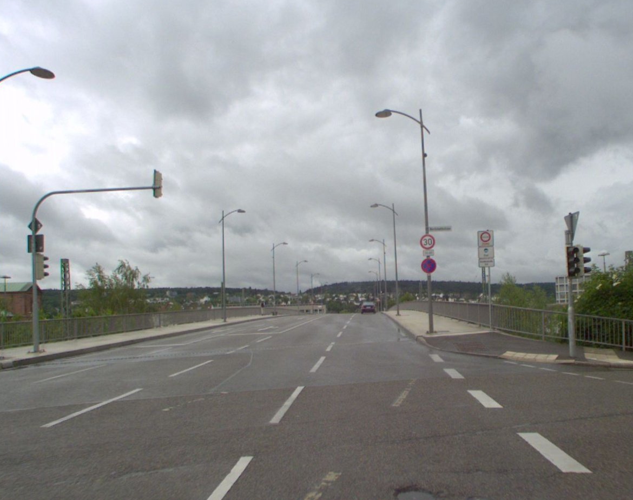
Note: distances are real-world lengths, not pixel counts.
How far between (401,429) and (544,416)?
6.66 ft

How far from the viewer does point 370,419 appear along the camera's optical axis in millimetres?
6685

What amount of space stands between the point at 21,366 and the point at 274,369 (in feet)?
28.5

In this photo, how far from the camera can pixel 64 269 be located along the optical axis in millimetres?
36881

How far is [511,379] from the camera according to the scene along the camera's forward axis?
33.0ft

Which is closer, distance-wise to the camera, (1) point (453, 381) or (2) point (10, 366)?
(1) point (453, 381)

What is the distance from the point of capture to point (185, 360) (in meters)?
15.0

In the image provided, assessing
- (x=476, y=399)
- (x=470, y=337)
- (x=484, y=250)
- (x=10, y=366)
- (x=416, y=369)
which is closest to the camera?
(x=476, y=399)

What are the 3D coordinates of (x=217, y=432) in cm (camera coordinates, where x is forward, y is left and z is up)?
(632, 119, -221)

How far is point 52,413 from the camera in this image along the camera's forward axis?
26.5 feet

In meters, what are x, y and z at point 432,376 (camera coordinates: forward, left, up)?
(10.42, -2.40, -2.59)

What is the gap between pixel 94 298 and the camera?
161 feet

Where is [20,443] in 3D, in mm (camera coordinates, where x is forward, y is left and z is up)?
(6280, 3452, -2263)

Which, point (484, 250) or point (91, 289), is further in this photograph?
point (91, 289)

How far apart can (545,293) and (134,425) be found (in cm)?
3616

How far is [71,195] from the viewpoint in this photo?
731 inches

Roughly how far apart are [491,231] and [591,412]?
44.5 feet

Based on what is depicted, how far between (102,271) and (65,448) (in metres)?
46.3

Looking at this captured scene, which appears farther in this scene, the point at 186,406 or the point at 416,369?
the point at 416,369

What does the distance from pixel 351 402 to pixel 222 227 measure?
34944 millimetres

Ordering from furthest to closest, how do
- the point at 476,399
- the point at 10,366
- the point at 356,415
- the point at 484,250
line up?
the point at 484,250 → the point at 10,366 → the point at 476,399 → the point at 356,415

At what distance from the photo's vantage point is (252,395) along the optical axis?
29.1 ft

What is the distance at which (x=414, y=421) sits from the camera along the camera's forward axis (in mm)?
6565
